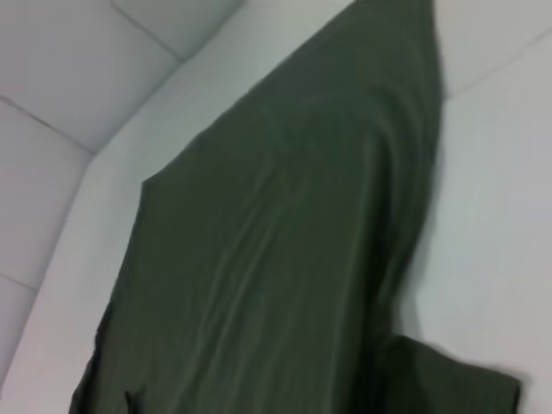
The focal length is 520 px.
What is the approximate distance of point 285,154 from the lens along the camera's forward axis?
0.537m

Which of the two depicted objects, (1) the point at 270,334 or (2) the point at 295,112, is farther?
(2) the point at 295,112

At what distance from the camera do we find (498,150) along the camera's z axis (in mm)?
332

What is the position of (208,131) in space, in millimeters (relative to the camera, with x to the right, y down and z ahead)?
(-105, -113, 756)

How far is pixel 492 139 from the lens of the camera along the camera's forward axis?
1.116 feet

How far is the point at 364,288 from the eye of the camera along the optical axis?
34.6 cm

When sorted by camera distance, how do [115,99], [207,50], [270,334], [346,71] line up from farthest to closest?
[115,99]
[207,50]
[346,71]
[270,334]

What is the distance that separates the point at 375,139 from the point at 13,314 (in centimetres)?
87.8

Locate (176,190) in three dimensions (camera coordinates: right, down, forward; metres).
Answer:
(-0.145, -0.027, 0.726)

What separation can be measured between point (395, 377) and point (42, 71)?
1051 millimetres

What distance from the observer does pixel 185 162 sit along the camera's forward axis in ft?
2.497

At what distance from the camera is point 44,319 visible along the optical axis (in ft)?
2.975

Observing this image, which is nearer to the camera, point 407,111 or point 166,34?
point 407,111

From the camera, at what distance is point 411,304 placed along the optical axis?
0.320m

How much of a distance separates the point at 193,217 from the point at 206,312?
16.8 cm

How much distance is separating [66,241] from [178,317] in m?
0.623

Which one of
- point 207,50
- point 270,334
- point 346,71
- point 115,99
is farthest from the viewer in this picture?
point 115,99

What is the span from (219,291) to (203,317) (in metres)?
0.029

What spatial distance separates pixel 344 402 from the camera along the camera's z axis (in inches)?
12.24

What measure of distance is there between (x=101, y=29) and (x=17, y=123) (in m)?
0.330

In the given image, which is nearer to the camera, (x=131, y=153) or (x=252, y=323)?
(x=252, y=323)

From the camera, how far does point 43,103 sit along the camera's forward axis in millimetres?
1169

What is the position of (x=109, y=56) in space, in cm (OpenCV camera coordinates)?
(-34.4, -30.7, 105.9)
